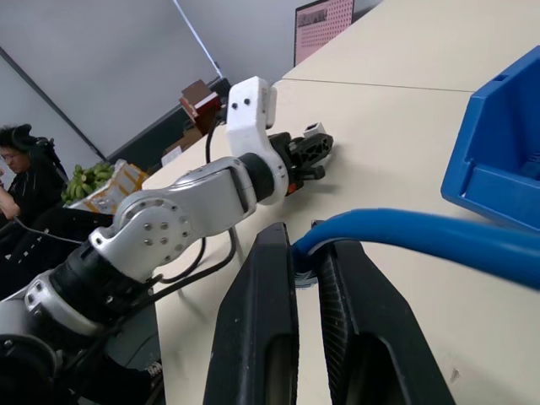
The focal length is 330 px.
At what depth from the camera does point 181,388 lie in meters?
0.249

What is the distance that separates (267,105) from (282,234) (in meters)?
0.241

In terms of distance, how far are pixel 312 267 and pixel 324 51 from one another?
2.312 ft

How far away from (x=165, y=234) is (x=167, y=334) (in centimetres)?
10.3

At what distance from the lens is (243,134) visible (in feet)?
1.003

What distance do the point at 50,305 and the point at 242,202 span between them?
0.162 meters

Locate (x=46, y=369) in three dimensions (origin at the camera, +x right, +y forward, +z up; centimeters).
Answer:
(-15.5, 23.2, -11.5)

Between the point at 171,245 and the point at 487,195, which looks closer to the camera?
the point at 487,195

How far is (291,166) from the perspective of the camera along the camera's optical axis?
1.100 feet

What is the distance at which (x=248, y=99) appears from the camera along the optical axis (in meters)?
0.301

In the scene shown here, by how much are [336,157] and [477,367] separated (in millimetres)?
247

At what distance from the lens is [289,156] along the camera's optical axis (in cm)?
33.4

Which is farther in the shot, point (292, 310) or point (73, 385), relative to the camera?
point (73, 385)

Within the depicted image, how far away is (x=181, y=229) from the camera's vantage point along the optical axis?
0.259 m

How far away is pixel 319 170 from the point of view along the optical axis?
33.3 cm

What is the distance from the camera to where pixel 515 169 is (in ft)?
0.720

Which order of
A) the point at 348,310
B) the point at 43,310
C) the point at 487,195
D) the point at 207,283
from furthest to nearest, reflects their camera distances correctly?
1. the point at 207,283
2. the point at 43,310
3. the point at 487,195
4. the point at 348,310

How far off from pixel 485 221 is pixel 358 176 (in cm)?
13.1

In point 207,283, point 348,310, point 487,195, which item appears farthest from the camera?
point 207,283

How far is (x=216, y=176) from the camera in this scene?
269 mm

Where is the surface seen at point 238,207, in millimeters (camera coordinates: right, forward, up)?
(-25, 287, -3)

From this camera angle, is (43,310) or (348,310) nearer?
(348,310)

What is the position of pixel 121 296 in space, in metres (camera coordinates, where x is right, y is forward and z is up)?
(-0.112, 0.256, -0.070)
